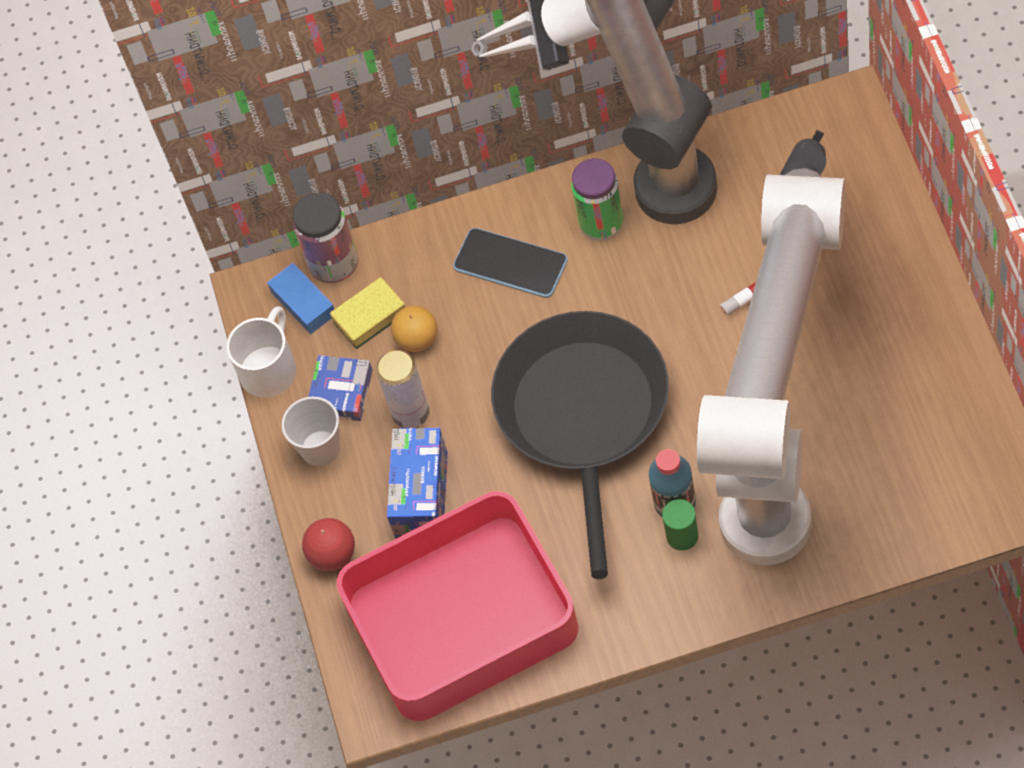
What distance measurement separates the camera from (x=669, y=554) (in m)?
3.66

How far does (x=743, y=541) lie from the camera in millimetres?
3615

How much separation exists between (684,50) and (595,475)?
76.6cm

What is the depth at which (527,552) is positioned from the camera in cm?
368.1

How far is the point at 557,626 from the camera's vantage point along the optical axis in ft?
11.65

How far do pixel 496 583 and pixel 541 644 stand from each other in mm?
134

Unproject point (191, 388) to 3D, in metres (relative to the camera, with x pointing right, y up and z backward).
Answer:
(-0.537, -0.008, -4.677)

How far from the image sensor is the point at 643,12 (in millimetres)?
3573

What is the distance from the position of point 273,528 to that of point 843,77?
4.018 feet

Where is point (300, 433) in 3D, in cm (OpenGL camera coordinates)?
(-28.7, -6.7, -378.5)

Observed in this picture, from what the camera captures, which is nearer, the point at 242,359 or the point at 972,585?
the point at 242,359

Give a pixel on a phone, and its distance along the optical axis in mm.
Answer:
(510, 262), 3890 mm

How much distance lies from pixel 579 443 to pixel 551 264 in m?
0.28

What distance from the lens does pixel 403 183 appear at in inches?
165.32

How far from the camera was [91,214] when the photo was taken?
486.8cm

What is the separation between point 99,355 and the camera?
15.517ft

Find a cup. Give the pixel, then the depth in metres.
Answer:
(313, 430), 3.801 metres

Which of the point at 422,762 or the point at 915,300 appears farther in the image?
the point at 422,762

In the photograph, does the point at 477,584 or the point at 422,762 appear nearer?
the point at 477,584
